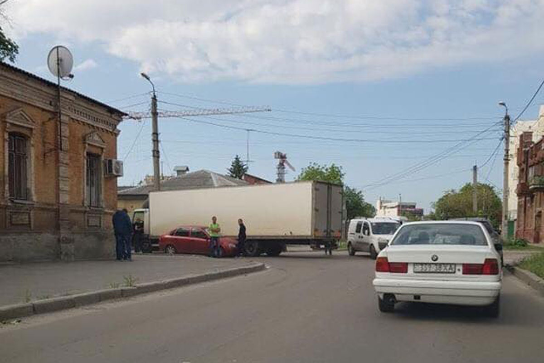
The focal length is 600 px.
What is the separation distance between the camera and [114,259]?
822 inches

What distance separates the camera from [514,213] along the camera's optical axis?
69.2 metres

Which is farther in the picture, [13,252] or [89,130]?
[89,130]

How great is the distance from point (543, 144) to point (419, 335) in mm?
37046

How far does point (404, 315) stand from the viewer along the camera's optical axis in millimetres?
9219

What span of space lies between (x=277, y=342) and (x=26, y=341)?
9.98ft

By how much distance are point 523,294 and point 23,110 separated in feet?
46.2

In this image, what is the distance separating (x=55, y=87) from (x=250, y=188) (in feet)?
36.4

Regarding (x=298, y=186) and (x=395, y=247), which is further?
(x=298, y=186)

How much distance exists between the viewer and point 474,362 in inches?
246

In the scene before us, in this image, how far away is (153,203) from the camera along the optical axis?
31.5 m

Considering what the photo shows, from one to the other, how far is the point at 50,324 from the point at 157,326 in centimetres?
156

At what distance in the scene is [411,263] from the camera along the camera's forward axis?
28.6 ft

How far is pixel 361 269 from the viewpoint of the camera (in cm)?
1908

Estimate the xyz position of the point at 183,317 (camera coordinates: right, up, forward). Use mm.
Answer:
(-1354, -2074, 9188)

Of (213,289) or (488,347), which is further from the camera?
(213,289)

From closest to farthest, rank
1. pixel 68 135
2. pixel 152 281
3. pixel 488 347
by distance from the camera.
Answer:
pixel 488 347 < pixel 152 281 < pixel 68 135

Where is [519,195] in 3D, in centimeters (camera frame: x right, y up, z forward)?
(1996, -112, 4853)

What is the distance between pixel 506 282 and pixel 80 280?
33.2 ft

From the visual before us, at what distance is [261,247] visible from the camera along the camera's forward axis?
27.8m

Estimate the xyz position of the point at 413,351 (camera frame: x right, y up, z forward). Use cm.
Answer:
(158, -190, 672)

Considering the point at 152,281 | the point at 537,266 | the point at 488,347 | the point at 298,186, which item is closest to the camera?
the point at 488,347

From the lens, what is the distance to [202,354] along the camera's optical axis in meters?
6.59
